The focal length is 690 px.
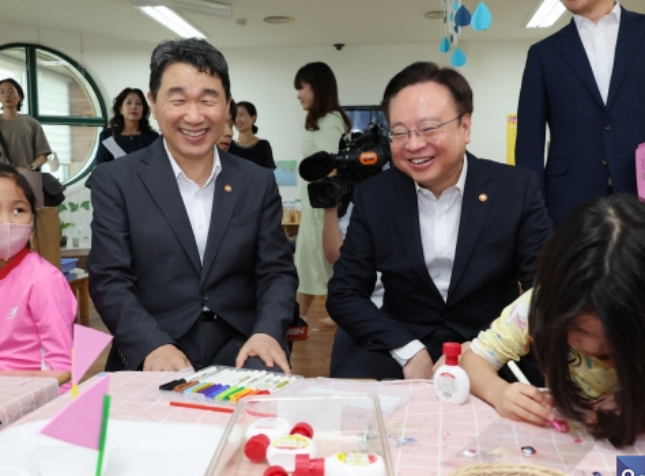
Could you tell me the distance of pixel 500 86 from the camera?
858cm

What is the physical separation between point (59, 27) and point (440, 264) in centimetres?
743

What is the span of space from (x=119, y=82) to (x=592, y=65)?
24.1 ft

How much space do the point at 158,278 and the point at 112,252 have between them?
0.13 meters

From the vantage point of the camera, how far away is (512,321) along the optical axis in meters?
1.23

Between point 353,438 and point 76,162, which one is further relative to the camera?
point 76,162

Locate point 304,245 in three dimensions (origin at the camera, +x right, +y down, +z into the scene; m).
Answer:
(-0.12, 0.05, 4.53)

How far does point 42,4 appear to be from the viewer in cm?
676

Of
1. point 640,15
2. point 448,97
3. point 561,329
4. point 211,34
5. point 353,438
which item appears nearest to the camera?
point 353,438

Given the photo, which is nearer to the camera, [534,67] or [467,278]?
[467,278]

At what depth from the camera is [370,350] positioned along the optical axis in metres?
1.69

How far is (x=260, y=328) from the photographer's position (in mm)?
1681

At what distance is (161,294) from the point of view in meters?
1.73

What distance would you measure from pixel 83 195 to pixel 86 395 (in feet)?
27.7

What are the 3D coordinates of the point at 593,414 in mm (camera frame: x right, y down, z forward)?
(386, 251, 979)

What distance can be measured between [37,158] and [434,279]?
5545 mm

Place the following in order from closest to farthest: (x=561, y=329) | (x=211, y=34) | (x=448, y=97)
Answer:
(x=561, y=329)
(x=448, y=97)
(x=211, y=34)

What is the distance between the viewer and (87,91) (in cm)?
859

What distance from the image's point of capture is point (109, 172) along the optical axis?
1765mm

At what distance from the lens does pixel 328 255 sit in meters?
2.33

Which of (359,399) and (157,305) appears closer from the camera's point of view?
(359,399)

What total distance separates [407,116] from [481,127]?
7.31m

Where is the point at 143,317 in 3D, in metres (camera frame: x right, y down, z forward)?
(-0.42, 0.19, 1.61)
